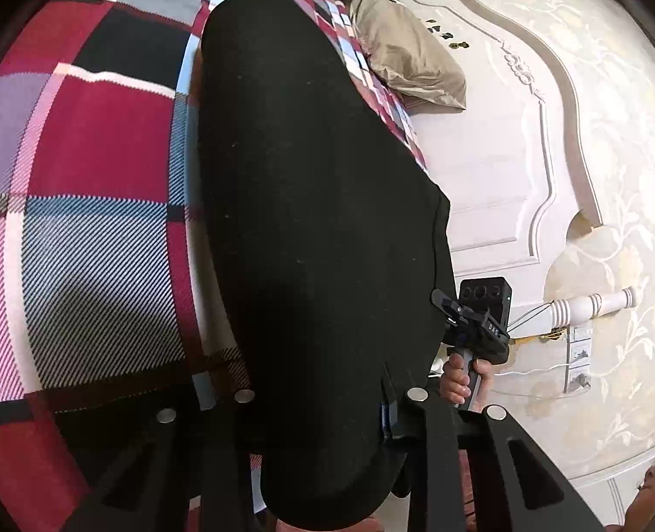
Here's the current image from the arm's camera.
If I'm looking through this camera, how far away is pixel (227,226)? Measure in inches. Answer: Approximately 3.1 in
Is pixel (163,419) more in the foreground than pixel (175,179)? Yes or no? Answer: Yes
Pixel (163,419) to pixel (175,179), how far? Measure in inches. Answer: Approximately 3.2 in
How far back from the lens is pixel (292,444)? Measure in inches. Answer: Approximately 2.6 in
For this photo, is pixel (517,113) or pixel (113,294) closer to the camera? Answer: Pixel (113,294)
